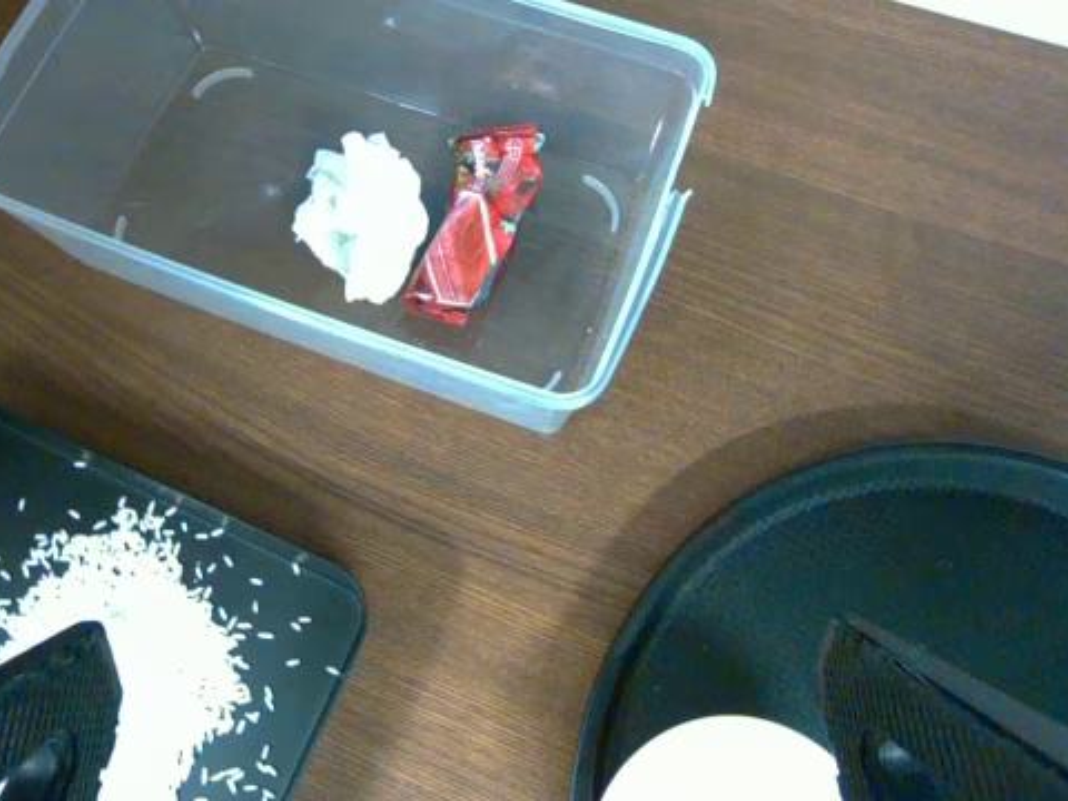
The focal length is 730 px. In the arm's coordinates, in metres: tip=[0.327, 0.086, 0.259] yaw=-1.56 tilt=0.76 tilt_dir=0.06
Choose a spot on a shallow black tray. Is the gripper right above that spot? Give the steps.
Shallow black tray: pixel (977, 546)
Where the gripper would land: (490, 639)
Gap right in the image ≈ 0.241 m
Gap up in the image ≈ 0.046 m
Image right, in the arm's axes = (cos(yaw), sin(yaw)) = (cos(-1.56), sin(-1.56)) = (0.011, -1.000)
Image up, in the arm's axes = (-sin(yaw), cos(yaw)) = (1.000, 0.011)
Move = gap right × image right + gap up × image up = 0.241 × (0.011, -1.000) + 0.046 × (1.000, 0.011) = (0.049, -0.240) m
Goal = tip + move = (0.327, 0.086) + (0.049, -0.240) = (0.376, -0.154) m
Length of the move = √(0.049² + (-0.240)²) = 0.245 m
Lined up (within 0.02 m)? 0.245 ≥ 0.02, so no
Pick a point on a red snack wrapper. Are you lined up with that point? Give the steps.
Red snack wrapper: pixel (499, 163)
Where the gripper would land: (490, 639)
Gap right in the image ≈ 0.005 m
Gap up in the image ≈ 0.247 m
Image right, in the arm's axes = (cos(yaw), sin(yaw)) = (cos(-1.56), sin(-1.56)) = (0.011, -1.000)
Image up, in the arm's axes = (-sin(yaw), cos(yaw)) = (1.000, 0.011)
Move = gap right × image right + gap up × image up = 0.005 × (0.011, -1.000) + 0.247 × (1.000, 0.011) = (0.247, -0.002) m
Goal = tip + move = (0.327, 0.086) + (0.247, -0.002) = (0.574, 0.084) m
Length of the move = √(0.247² + (-0.002)²) = 0.247 m
Lined up (within 0.02 m)? 0.247 ≥ 0.02, so no
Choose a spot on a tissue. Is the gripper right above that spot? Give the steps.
Tissue: pixel (361, 219)
Where the gripper would land: (490, 639)
Gap right in the image ≈ -0.067 m
Gap up in the image ≈ 0.207 m
Image right, in the arm's axes = (cos(yaw), sin(yaw)) = (cos(-1.56), sin(-1.56)) = (0.011, -1.000)
Image up, in the arm's axes = (-sin(yaw), cos(yaw)) = (1.000, 0.011)
Move = gap right × image right + gap up × image up = -0.067 × (0.011, -1.000) + 0.207 × (1.000, 0.011) = (0.206, 0.069) m
Goal = tip + move = (0.327, 0.086) + (0.206, 0.069) = (0.533, 0.155) m
Length of the move = √(0.206² + 0.069²) = 0.217 m
Lined up (within 0.02 m)? 0.217 ≥ 0.02, so no
